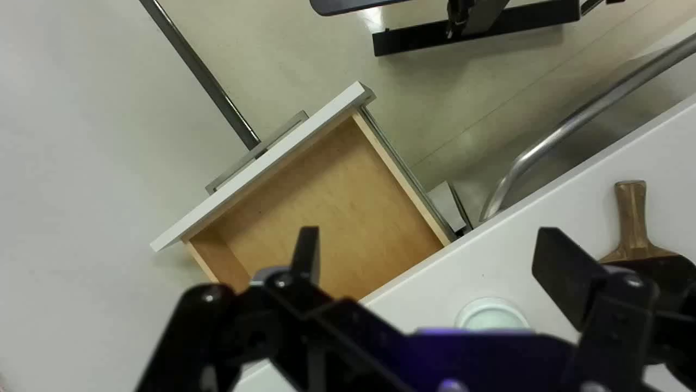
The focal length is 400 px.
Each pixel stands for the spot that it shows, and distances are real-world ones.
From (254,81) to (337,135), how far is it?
36.69 inches

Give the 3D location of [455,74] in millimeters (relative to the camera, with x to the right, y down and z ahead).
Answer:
(359, -424, 1371)

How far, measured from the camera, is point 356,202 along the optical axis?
75.5cm

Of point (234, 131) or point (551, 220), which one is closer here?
point (551, 220)

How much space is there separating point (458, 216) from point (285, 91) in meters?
0.945

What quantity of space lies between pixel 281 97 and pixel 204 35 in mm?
407

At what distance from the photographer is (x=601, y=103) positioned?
0.566m

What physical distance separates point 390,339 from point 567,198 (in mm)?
533

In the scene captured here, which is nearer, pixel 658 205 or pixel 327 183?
pixel 658 205

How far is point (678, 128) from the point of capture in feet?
1.650

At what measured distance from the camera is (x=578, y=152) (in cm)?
116.5

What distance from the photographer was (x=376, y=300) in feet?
1.989

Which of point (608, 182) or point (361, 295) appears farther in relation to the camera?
point (361, 295)

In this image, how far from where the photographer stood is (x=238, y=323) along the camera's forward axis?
0.109 m

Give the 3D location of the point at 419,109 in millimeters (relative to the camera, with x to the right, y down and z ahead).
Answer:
(240, -311, 1409)

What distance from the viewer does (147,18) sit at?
5.233 feet

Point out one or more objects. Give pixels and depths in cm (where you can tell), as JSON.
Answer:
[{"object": "black stand", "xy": [418, 37], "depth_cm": 127.5}, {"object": "grey bar handle", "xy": [234, 173]}, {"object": "curved metal bar", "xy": [570, 125], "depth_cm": 58.3}]

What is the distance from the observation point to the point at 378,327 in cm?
8.9
